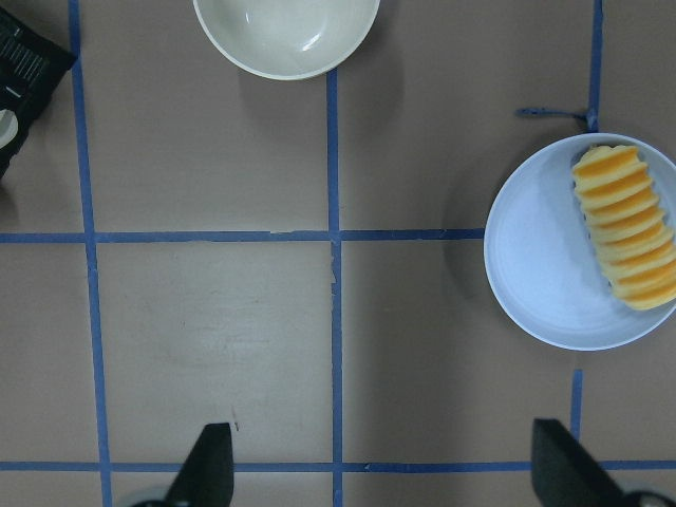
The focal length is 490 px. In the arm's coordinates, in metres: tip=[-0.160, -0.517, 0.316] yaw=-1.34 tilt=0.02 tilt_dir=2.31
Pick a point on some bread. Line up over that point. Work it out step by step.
Bread: at (632, 238)
Where the gripper would land: (359, 276)
Error right in the picture ≈ 0.237 m
Error up in the picture ≈ 0.039 m
Picture right, in the arm's axes = (cos(yaw), sin(yaw)) = (cos(-1.34), sin(-1.34)) = (0.229, -0.973)
Picture up, in the arm's axes = (-sin(yaw), cos(yaw)) = (0.973, 0.229)
Move = error right · picture right + error up · picture up = 0.237 · (0.229, -0.973) + 0.039 · (0.973, 0.229) = (0.092, -0.222) m
New position = tip + move = (-0.160, -0.517) + (0.092, -0.222) = (-0.068, -0.739) m
Distance to move = √(0.092² + (-0.222)²) = 0.240 m
Lined up before the move (within 0.02 m)? 0.240 ≥ 0.02, so no
